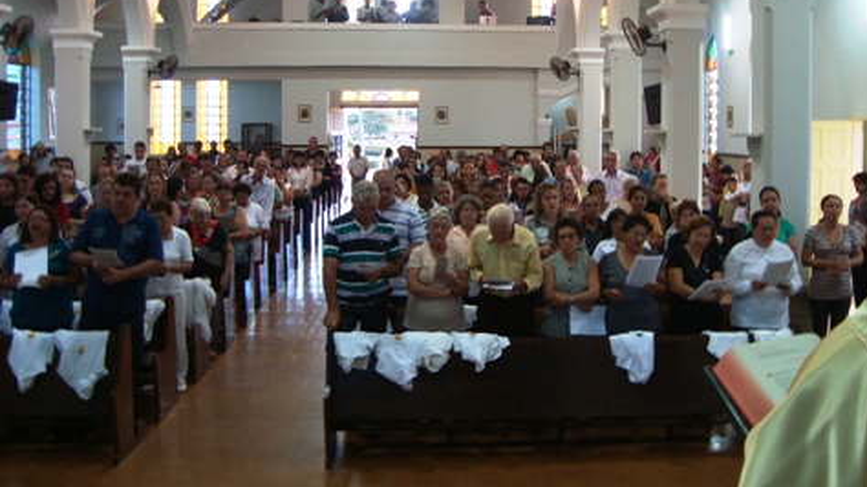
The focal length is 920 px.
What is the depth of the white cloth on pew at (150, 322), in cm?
639.5
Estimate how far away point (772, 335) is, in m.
5.748
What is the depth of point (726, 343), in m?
5.676
